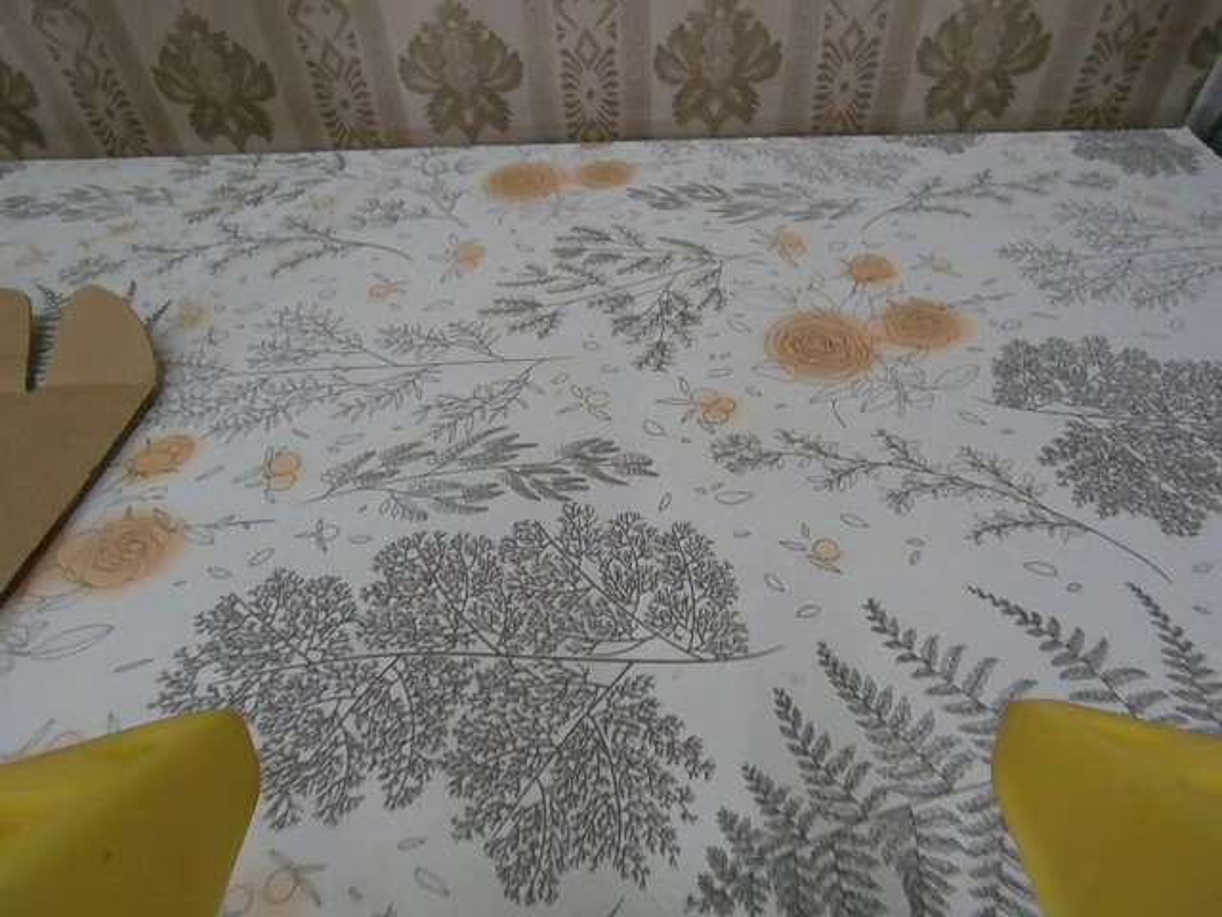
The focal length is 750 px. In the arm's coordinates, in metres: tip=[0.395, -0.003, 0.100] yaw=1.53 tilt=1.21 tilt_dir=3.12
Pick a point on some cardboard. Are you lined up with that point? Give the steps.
Cardboard: at (62, 430)
Spot straight below the gripper: below the image
Error right in the image ≈ -0.199 m
Error up in the image ≈ 0.152 m
Image right, in the arm's axes = (cos(yaw), sin(yaw)) = (cos(1.53), sin(1.53)) = (0.041, 0.999)
Image up, in the arm's axes = (-sin(yaw), cos(yaw)) = (-0.999, 0.041)
Move = error right * image right + error up * image up = -0.199 * (0.041, 0.999) + 0.152 * (-0.999, 0.041) = (-0.160, -0.193) m
Goal = tip + move = (0.395, -0.003) + (-0.160, -0.193) = (0.235, -0.196) m
Distance to move = sqrt((-0.160)^2 + (-0.193)^2) = 0.251 m
Lined up (within 0.02 m)? 0.251 >= 0.02, so no
